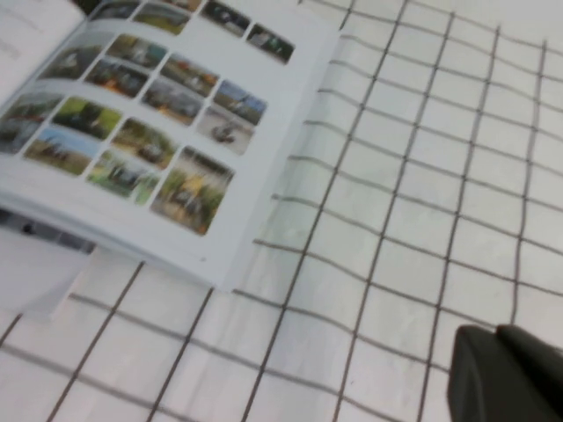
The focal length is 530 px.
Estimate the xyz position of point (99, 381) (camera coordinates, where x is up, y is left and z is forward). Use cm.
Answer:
(-8.8, 9.9, 29.5)

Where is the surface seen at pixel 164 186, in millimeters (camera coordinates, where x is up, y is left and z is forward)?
(24, 77, 355)

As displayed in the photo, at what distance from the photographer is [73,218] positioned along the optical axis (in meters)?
0.33

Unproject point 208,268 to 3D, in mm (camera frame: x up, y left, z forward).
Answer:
(-29, 46, 339)

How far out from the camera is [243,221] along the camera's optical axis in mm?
365

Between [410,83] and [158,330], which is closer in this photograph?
[158,330]

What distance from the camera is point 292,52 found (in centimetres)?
46.6

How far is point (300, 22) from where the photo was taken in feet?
1.60

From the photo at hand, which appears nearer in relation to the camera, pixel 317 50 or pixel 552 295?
pixel 552 295

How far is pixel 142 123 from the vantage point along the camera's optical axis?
14.71 inches

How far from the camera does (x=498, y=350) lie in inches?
3.99

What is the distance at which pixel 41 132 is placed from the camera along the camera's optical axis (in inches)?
13.94

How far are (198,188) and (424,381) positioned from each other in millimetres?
190

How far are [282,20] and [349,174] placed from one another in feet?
0.56

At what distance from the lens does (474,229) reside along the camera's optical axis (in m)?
0.39

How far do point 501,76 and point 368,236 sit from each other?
23.7 centimetres

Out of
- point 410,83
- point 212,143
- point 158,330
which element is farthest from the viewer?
point 410,83

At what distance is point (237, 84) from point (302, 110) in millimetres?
56

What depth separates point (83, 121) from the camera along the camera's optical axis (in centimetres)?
36.2

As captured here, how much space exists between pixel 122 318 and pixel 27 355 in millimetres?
53

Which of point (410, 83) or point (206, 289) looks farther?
point (410, 83)

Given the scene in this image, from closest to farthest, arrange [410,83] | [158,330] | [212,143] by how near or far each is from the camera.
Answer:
[158,330]
[212,143]
[410,83]

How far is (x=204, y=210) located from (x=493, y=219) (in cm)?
21.5
